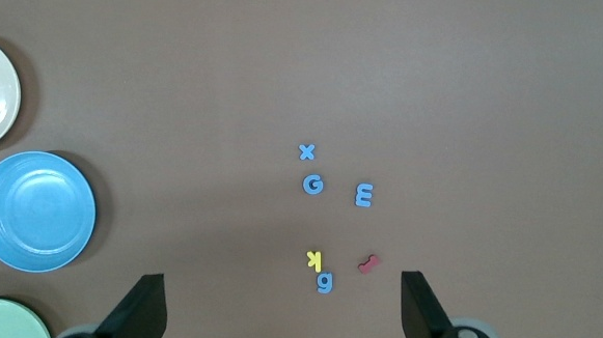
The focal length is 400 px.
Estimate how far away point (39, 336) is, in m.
0.663
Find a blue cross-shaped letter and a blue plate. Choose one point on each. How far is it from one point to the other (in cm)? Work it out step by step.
Blue cross-shaped letter: at (305, 148), depth ≈ 64.9 cm
Blue plate: at (35, 202), depth ≈ 66.4 cm
Gap in the image plane ≈ 46.0 cm
Depth gap = 66.4 − 64.9 = 1.5 cm
Total distance = √(gap in the image plane² + depth gap²) = √(46.0² + 1.5²) = 46.0 cm
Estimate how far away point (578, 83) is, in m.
0.633
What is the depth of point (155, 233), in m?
0.664
